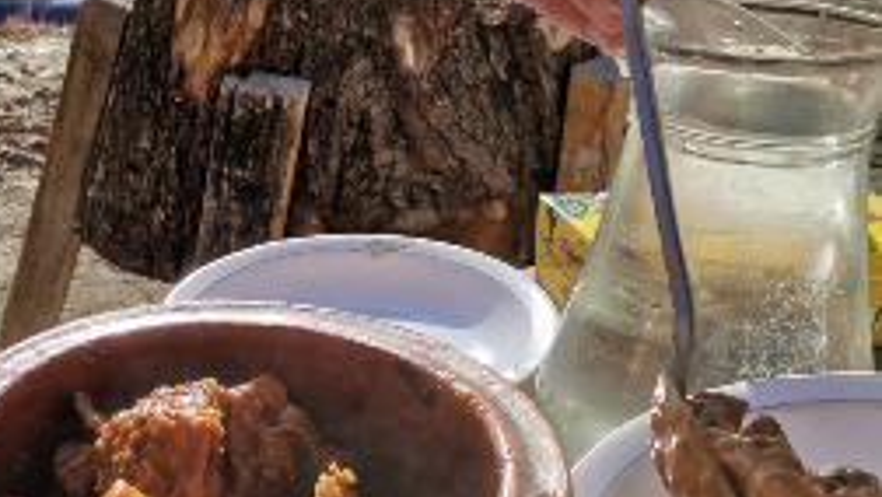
- Can u tell how long the white ceramic plate at [397, 292] is
Reply in plain English.
- Around 195 mm long.
- Next: the white ceramic plate at [397, 292] or the wooden log at [365, 68], which is closer to the camera? Reply in plain English.
- The white ceramic plate is nearer.
